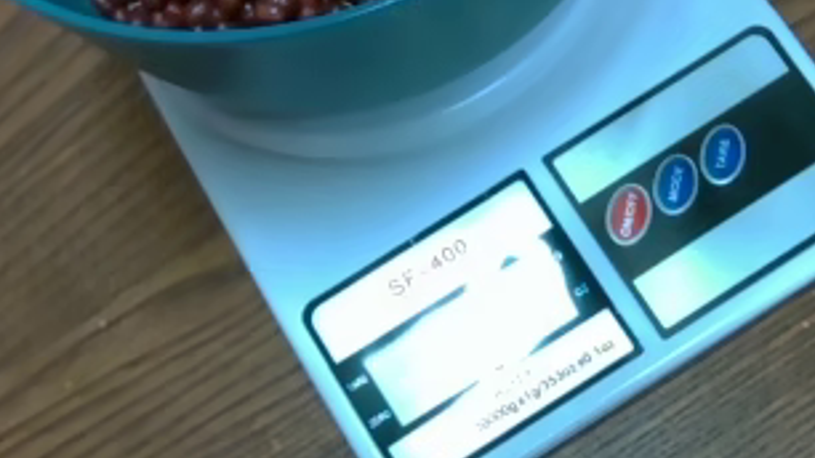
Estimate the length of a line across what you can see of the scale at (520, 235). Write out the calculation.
Real size ≈ 15.1 cm
Edge pixels: (272, 312), (773, 8)
Size in pixels = √((773 − 272)² + (312 − 8)²) = 586 px
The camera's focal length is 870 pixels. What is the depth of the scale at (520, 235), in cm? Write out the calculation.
Distance from the camera = focal length × real size / size in pixels = 870 × 15.1 / 586 = 22.4 cm
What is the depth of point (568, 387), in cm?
21.2
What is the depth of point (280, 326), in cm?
22.0
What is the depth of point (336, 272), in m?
0.22
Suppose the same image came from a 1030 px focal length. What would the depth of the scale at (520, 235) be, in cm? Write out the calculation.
Distance from the camera = focal length × real size / size in pixels = 1030 × 15.1 / 586 = 26.5 cm
